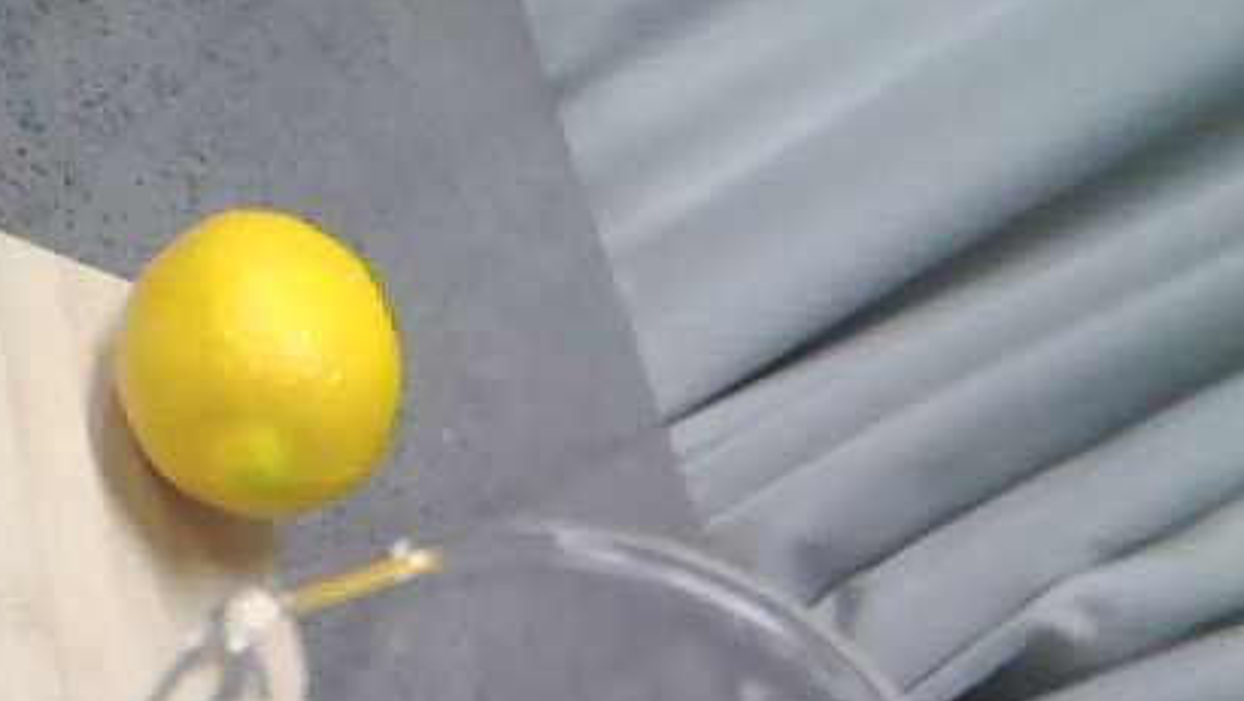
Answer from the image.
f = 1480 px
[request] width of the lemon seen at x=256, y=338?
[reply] 6.3 centimeters or so.
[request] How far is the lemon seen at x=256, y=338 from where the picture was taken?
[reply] I'd say 32.2 centimeters.
